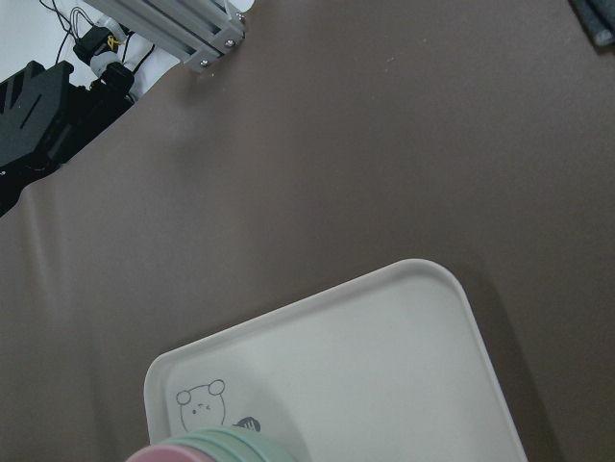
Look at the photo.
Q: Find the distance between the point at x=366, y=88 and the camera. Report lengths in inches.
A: I'd estimate 13.7in.
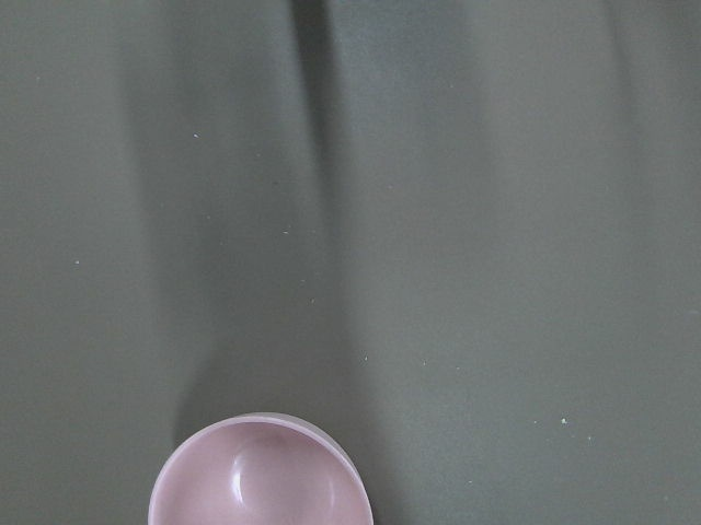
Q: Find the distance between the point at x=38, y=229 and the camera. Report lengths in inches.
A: I'd estimate 14.2in.
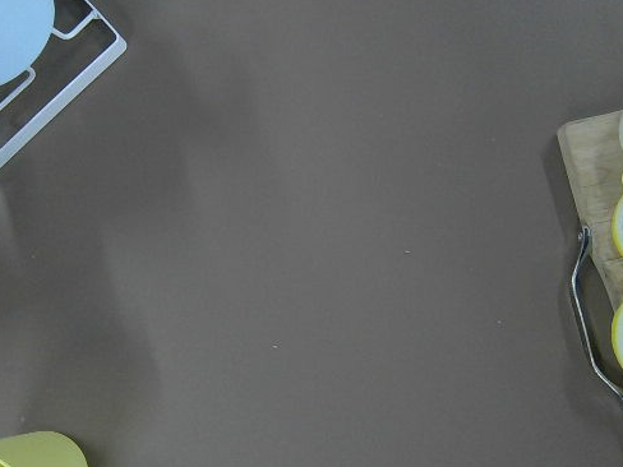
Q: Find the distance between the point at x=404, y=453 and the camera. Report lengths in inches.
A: I'd estimate 14.0in.
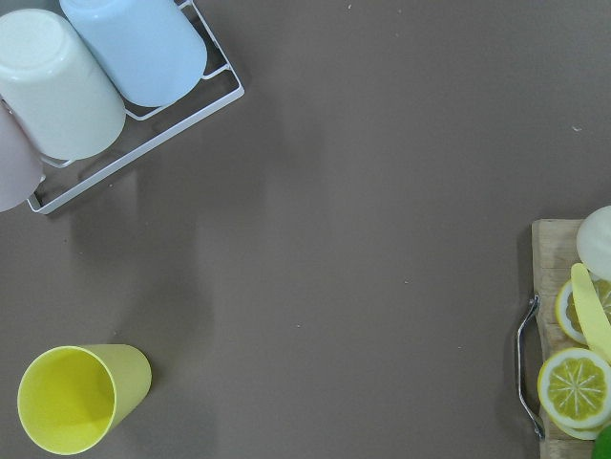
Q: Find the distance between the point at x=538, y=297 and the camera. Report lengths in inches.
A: I'd estimate 14.2in.
